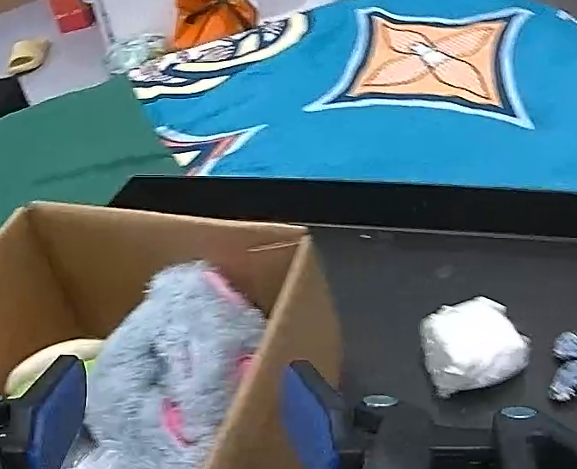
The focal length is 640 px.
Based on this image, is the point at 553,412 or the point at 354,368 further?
the point at 354,368

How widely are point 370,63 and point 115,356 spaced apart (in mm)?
399

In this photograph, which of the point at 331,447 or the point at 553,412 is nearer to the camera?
the point at 331,447

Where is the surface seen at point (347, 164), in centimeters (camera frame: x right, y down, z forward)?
(4.3, -5.0, 46.1)

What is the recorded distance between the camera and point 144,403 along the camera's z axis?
0.799ft

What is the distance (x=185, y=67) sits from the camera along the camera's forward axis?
626 mm

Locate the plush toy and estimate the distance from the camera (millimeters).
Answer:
(173,347), 245 millimeters

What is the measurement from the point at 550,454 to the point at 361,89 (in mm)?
476

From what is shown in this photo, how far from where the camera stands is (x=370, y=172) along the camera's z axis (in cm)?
45.1

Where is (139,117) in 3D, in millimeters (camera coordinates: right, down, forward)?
(-135, -107, 568)

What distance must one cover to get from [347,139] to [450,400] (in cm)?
24.7

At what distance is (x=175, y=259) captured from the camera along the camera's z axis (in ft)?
0.942

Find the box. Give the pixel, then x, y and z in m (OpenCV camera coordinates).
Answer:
[70, 252], at (-0.110, 0.010, 0.312)

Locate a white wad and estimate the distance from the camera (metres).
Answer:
(474, 356), 0.280 metres

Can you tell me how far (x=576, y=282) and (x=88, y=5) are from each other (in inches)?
79.78

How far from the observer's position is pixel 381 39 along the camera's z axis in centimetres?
59.1

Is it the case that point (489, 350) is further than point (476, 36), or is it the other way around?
point (476, 36)

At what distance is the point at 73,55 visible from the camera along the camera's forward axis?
1.883 metres

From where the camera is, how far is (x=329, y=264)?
1.245 ft

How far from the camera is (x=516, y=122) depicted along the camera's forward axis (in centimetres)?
45.9
